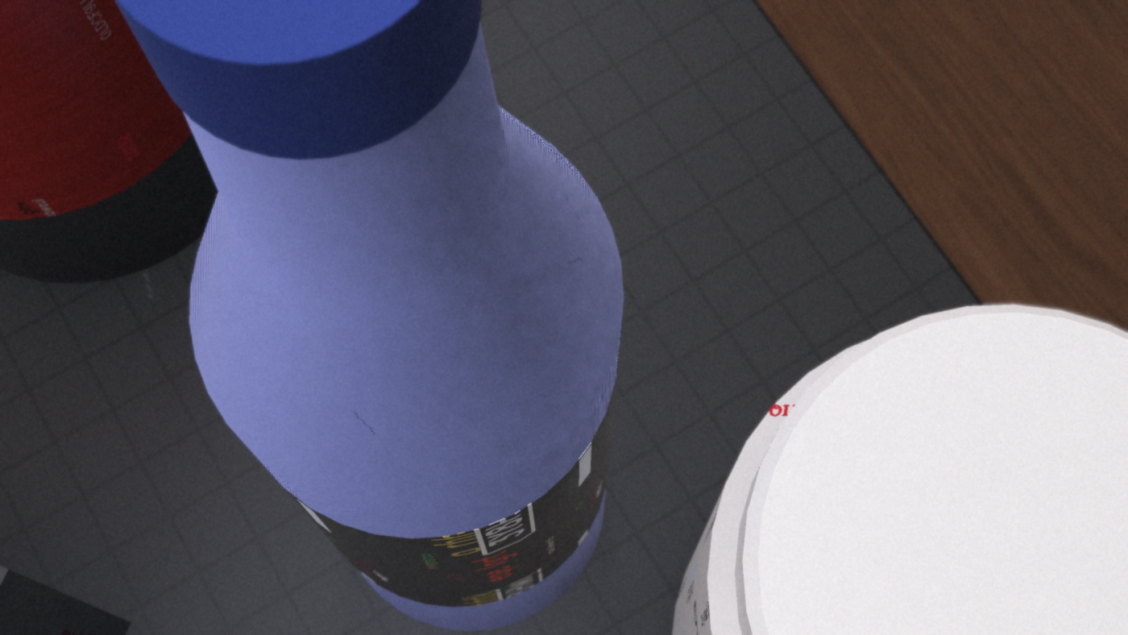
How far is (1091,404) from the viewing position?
21.9 cm

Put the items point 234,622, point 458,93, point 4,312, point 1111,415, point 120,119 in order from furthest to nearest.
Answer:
point 4,312, point 234,622, point 120,119, point 1111,415, point 458,93

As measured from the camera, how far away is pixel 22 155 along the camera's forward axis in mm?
287

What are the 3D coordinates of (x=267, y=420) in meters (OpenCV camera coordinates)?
(-0.038, 0.013, 0.187)

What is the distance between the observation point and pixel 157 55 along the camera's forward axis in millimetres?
116

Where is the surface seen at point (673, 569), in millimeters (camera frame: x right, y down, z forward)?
(24, 56, 329)

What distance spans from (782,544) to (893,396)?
2.8 cm

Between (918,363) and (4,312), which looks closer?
(918,363)

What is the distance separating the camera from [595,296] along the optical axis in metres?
0.192

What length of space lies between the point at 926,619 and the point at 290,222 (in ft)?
0.378

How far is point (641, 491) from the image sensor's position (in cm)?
33.4

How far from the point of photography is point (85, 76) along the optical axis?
0.903 ft

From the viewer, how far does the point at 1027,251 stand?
1293 mm

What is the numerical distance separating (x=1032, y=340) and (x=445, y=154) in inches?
4.67

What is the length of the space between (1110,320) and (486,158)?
1221mm

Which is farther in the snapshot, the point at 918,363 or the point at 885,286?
the point at 885,286

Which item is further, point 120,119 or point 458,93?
point 120,119

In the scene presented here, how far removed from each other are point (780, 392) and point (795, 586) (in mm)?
134

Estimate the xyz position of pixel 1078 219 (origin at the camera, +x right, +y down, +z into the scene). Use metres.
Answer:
(0.455, -0.087, 1.302)

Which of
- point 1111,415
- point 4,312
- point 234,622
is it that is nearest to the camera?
point 1111,415

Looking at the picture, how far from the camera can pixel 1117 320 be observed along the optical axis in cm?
127.2

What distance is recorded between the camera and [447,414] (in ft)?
0.588

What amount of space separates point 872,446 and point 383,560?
8.2cm
